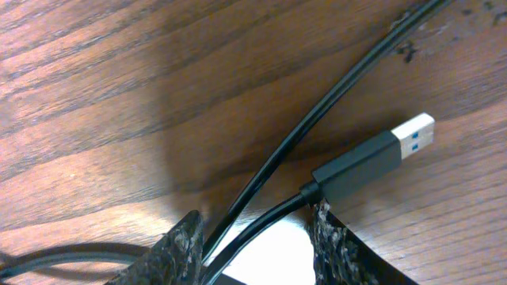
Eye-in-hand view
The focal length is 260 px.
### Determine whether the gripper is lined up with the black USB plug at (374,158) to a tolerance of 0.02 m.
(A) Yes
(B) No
B

